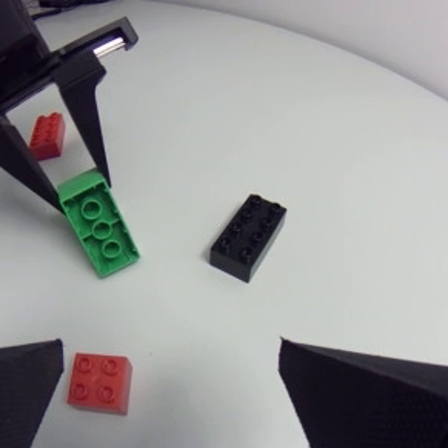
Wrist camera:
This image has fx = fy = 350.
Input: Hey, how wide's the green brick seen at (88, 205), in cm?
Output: 3.2 cm
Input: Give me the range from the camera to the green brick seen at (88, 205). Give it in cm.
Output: 22.0 cm
